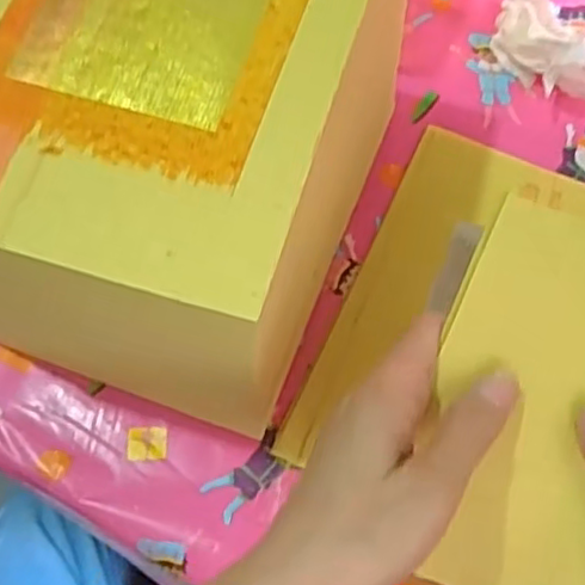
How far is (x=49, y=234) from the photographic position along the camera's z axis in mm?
300

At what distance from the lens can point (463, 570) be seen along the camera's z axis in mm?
322

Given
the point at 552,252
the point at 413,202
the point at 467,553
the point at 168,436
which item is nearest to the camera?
the point at 552,252

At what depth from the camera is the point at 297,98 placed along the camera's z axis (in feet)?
1.04

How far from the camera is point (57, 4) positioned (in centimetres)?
34.1

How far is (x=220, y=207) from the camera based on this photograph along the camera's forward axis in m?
0.30

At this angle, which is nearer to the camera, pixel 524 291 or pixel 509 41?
pixel 524 291

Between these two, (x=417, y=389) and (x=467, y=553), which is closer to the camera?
(x=417, y=389)

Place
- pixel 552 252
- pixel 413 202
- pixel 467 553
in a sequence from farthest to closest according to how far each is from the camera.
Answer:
pixel 413 202 > pixel 467 553 > pixel 552 252

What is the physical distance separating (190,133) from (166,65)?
0.109 feet

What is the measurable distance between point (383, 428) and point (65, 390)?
0.23m

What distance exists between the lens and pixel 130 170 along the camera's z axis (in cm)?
31.1

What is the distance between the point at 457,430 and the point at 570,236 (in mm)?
83

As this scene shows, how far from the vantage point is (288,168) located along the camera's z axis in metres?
0.30

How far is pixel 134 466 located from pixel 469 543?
7.29 inches

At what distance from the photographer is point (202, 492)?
41.6 centimetres

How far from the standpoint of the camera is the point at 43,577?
2.066ft

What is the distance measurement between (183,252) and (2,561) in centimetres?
44.3

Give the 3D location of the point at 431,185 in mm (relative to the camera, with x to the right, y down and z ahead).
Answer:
(86, -66, 484)

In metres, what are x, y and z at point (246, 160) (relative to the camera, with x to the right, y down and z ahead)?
(-0.017, -0.051, 0.310)

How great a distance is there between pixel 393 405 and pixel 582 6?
0.39 meters

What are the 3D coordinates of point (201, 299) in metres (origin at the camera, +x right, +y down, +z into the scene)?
(-0.033, 0.003, 0.288)
